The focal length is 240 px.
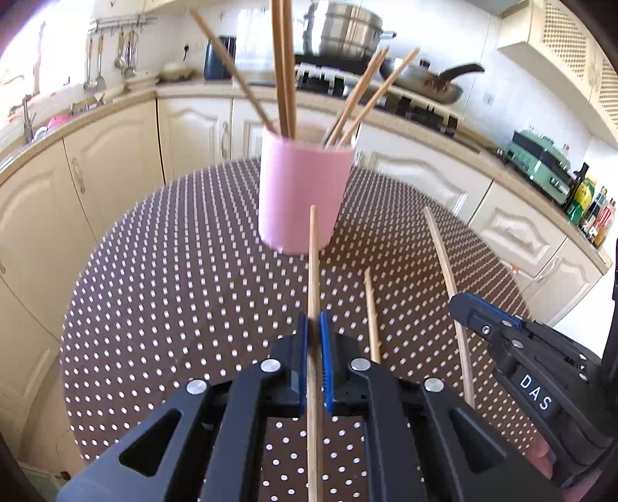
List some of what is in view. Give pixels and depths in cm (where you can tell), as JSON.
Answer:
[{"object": "dotted brown table", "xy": [174, 270], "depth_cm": 19.2}, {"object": "pink cup", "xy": [301, 192], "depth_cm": 18.4}, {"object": "steel pot", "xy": [340, 30]}, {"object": "frying pan", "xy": [429, 83], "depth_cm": 50.4}, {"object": "loose chopstick", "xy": [371, 313], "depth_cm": 19.7}]

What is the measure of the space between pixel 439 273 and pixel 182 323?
27.1 centimetres

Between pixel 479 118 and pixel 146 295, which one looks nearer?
pixel 146 295

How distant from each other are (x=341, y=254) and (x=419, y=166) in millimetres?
482

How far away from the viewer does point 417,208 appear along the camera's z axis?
0.353m

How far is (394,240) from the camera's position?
28.0 cm

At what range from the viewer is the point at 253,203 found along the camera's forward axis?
0.925 ft

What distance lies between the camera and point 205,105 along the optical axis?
63.0 centimetres

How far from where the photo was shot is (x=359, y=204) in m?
0.324

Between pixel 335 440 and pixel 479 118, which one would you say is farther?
pixel 479 118

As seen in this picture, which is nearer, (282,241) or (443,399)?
(443,399)

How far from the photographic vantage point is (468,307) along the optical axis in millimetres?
126

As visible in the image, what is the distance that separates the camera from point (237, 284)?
0.646ft

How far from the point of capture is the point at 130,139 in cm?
63.1

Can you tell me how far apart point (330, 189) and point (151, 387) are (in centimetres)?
20.5

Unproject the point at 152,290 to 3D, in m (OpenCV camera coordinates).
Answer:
(-0.138, 0.028, 0.173)

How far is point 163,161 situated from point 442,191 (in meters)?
1.095

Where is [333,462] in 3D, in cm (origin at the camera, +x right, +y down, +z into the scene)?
(1.4, 13.1, 11.0)
